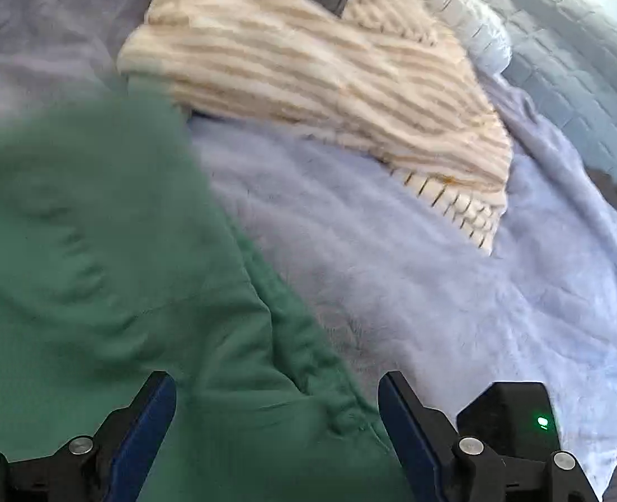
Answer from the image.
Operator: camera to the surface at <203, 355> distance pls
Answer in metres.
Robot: Depth: 0.190 metres.
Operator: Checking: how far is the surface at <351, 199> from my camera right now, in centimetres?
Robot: It's about 32.2 centimetres away.
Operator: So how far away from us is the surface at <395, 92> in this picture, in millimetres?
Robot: The camera is 337 millimetres from the surface at <395, 92>.
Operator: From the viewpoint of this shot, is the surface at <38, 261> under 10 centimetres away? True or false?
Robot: false
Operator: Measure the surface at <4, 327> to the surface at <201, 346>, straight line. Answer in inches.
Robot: About 5.0 inches.
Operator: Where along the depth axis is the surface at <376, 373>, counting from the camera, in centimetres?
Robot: Somewhere near 23.0 centimetres.
